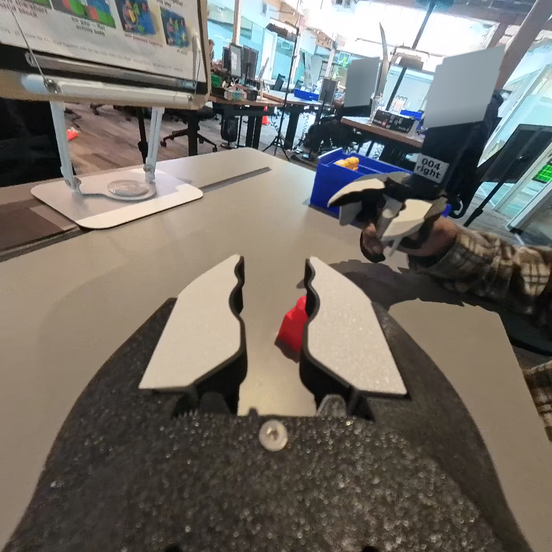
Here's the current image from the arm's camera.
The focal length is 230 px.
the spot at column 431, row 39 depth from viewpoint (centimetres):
451.7
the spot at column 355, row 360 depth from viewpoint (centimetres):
7.0
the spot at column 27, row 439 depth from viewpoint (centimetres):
15.3
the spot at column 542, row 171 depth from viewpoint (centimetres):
358.0
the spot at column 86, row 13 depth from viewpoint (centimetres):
25.1
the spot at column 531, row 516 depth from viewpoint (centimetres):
18.1
